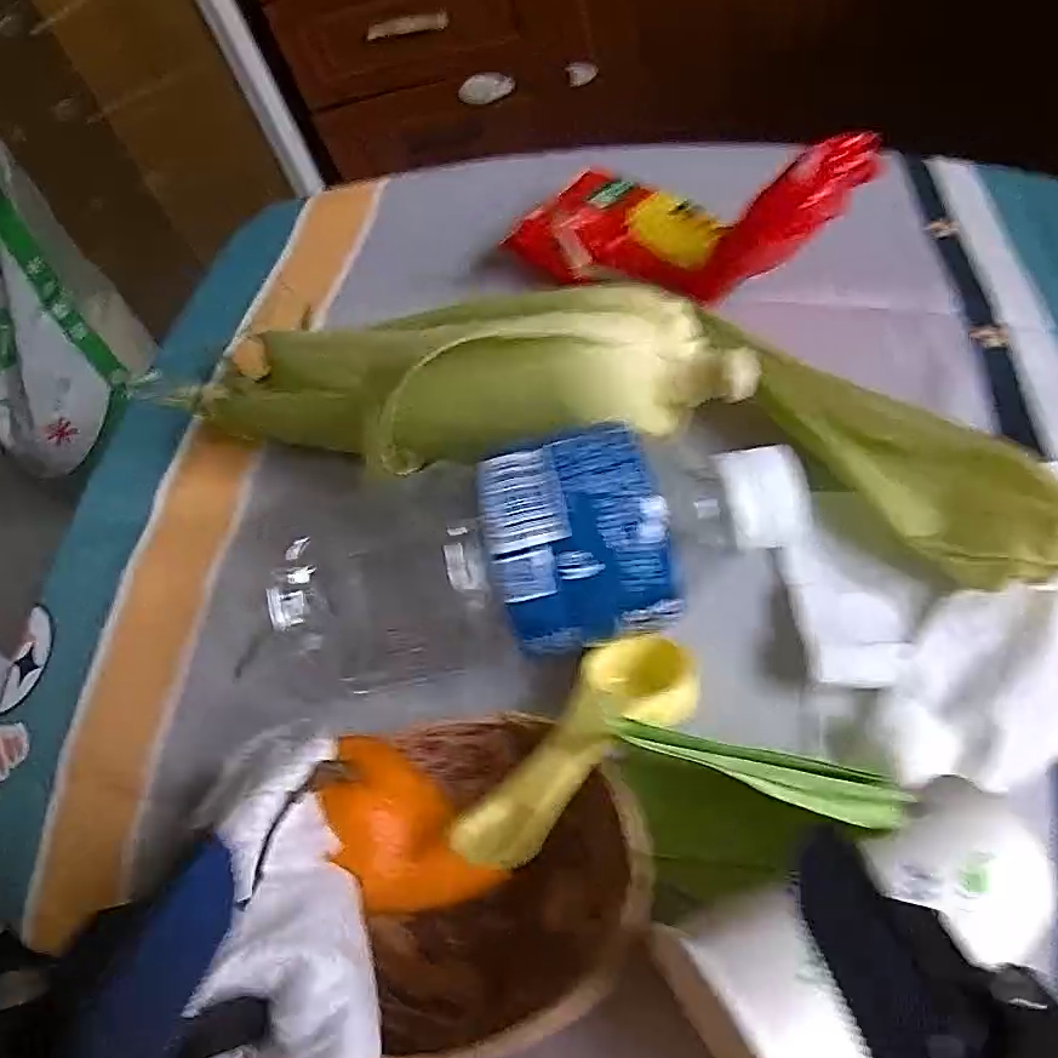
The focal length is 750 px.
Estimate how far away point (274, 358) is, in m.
0.270
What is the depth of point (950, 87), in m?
0.742
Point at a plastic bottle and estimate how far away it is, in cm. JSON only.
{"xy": [573, 538], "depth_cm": 18.7}
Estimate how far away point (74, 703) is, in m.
0.280
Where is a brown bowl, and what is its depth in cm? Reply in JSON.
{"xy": [473, 982], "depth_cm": 18.5}
